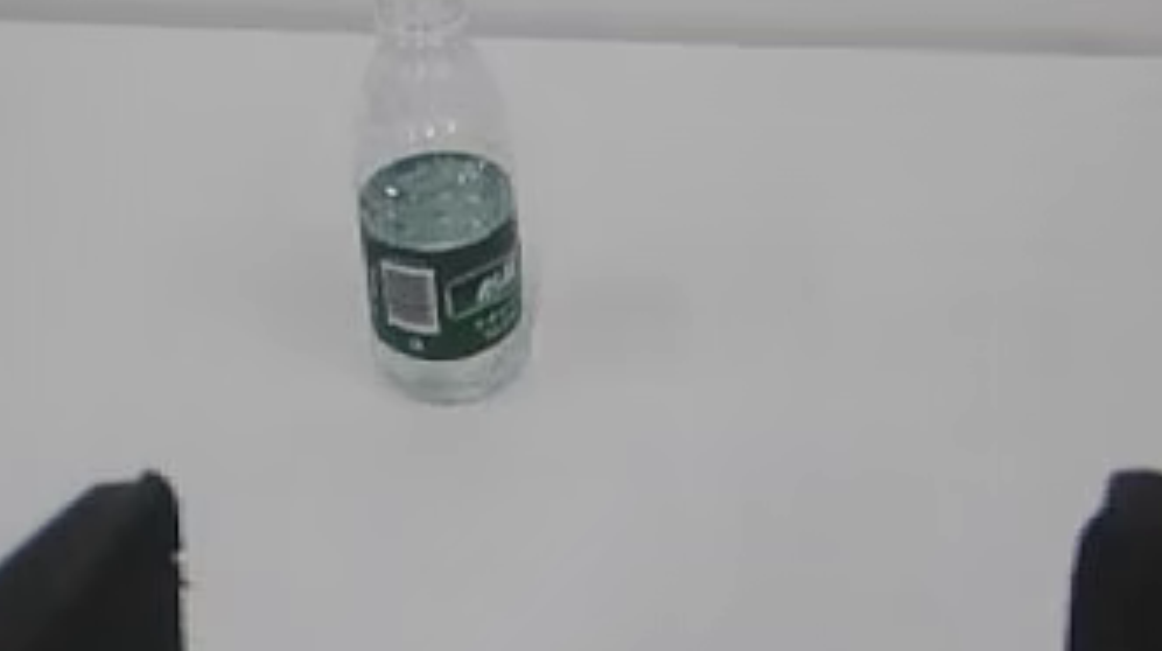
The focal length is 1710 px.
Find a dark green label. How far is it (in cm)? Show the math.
Pixel: (442, 306)
Edges: (370, 294), (521, 287)
Size in the image = √((521 − 370)² + (294 − 287)²) = 151 px
Actual size ≈ 5.6 cm
Distance from the camera = focal length × actual size / size in the image = 1710 × 5.6 / 151 = 63.4 cm
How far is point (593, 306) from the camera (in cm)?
70.4
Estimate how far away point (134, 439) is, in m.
0.64
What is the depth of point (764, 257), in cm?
73.0
